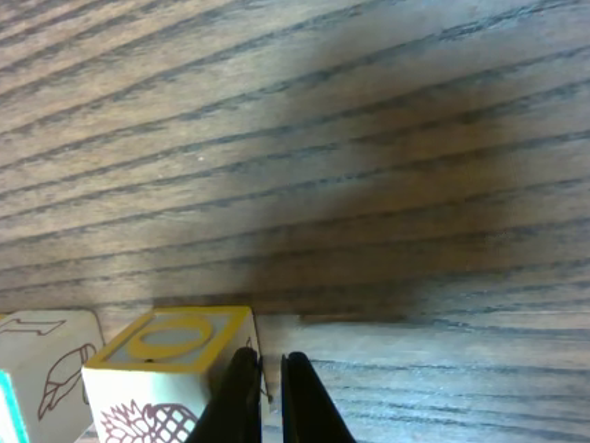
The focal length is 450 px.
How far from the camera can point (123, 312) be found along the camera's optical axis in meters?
0.12

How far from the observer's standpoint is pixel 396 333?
106 millimetres

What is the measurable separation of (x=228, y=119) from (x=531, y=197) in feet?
0.22

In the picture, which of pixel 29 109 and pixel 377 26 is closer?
pixel 377 26

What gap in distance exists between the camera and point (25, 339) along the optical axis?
0.370 ft

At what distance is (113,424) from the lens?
0.09 meters

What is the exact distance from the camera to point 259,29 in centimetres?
9.5

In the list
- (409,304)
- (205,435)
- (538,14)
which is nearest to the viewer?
(205,435)

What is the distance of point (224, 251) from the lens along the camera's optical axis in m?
0.11

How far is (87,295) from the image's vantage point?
12.6 centimetres

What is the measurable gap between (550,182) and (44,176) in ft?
0.40

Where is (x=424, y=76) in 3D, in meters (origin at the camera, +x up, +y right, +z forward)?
(0.029, 0.026, 0.090)

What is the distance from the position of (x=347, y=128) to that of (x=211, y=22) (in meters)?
0.04

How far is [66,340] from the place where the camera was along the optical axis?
11.6cm

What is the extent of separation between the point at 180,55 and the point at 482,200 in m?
0.07

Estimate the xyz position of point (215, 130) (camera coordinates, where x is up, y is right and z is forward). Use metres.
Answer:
(0.021, -0.019, 0.104)

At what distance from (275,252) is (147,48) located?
57mm

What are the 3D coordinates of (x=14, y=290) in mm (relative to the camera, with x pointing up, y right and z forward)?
(-21, -85, 132)

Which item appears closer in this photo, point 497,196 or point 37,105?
point 497,196

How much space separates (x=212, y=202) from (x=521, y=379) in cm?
8.2

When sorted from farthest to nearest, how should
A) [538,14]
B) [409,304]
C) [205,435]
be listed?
[409,304] > [538,14] > [205,435]

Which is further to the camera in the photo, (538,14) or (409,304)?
(409,304)

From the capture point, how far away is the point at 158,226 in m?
0.11
